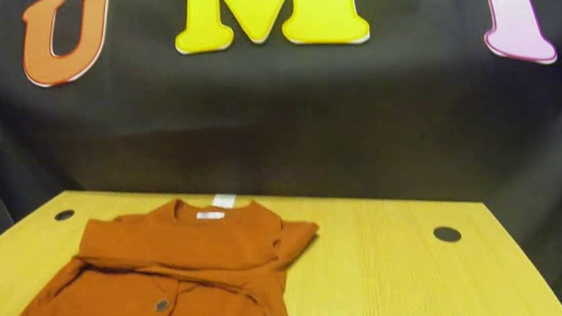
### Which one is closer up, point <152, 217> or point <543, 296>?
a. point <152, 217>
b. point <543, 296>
b

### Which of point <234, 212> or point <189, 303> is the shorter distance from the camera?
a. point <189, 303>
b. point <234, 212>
a

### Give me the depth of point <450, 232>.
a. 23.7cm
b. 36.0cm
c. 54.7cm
c

